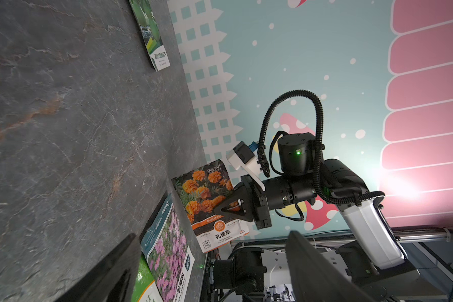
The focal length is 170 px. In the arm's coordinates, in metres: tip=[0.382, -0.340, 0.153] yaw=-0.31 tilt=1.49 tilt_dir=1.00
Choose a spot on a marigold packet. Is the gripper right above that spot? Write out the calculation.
Marigold packet: at (203, 187)
Going straight down, the gripper lands at: (29, 266)
Error right in the picture ~ 0.174 m
Error up in the picture ~ 0.167 m
Picture right, in the arm's axes = (cos(yaw), sin(yaw)) = (cos(-0.31), sin(-0.31)) = (0.952, -0.305)
Picture up, in the arm's axes = (-sin(yaw), cos(yaw)) = (0.305, 0.952)
Move = error right * picture right + error up * picture up = 0.174 * (0.952, -0.305) + 0.167 * (0.305, 0.952) = (0.217, 0.106) m
Target = tip + move = (0.382, -0.340) + (0.217, 0.106) = (0.599, -0.234) m
Length of the move = sqrt(0.217**2 + 0.106**2) = 0.242 m
Lined up (within 0.02 m)? 0.242 >= 0.02, so no
